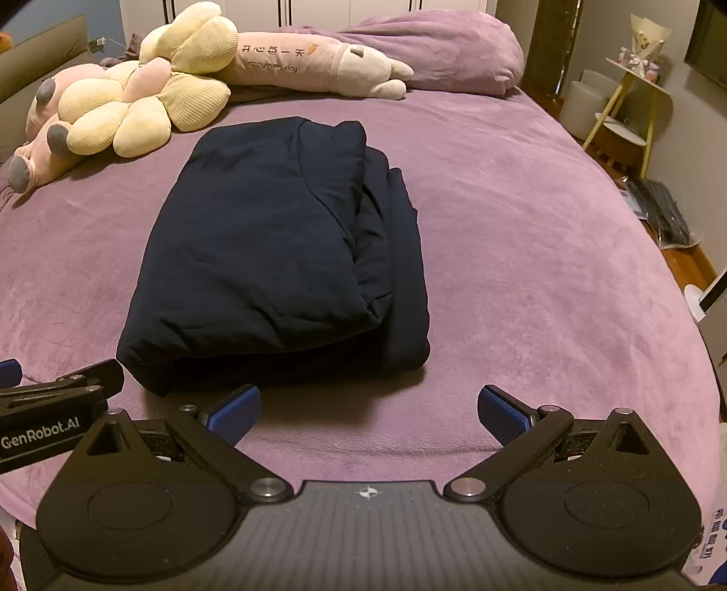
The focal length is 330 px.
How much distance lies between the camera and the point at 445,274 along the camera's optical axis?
13.95 inches

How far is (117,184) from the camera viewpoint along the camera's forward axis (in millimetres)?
497

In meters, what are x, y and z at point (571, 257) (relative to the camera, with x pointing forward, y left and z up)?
(0.384, -0.266, 0.064)

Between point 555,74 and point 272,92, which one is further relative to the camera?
point 555,74

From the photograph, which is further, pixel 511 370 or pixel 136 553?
pixel 511 370

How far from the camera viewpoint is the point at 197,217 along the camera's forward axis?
0.253 meters

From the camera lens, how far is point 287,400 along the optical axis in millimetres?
262

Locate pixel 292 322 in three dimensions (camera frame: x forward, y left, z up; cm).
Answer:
(20.7, 4.6, -1.0)

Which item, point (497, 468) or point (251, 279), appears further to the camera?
point (251, 279)

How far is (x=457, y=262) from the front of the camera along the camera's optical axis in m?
0.367

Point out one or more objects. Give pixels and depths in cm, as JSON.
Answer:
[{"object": "purple bedspread", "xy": [521, 237], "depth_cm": 40.2}, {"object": "yellow flower-shaped cushion", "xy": [135, 102], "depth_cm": 57.0}, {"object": "purple pillow", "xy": [436, 50], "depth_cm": 70.3}, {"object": "dark garment", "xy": [278, 254], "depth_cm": 22.3}, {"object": "yellow-legged side table", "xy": [625, 132], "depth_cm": 140.3}]

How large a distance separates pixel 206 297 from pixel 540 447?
0.685 ft

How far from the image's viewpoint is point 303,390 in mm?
269

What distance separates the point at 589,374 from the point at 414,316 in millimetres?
201

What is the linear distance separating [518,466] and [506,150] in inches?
24.89

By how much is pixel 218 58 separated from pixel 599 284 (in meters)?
0.865

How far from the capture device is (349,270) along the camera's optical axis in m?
0.215

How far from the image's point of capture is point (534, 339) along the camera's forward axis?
0.305m
